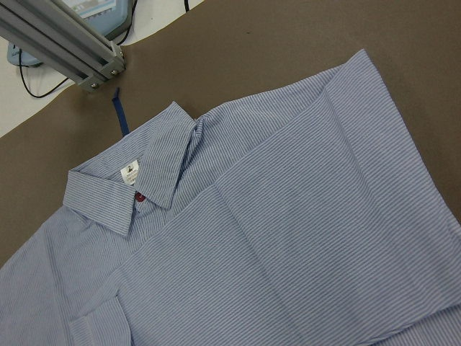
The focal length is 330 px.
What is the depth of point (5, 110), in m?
0.686
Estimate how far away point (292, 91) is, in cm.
34.2
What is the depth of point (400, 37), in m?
0.314
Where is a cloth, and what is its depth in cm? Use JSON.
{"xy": [293, 223], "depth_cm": 30.5}
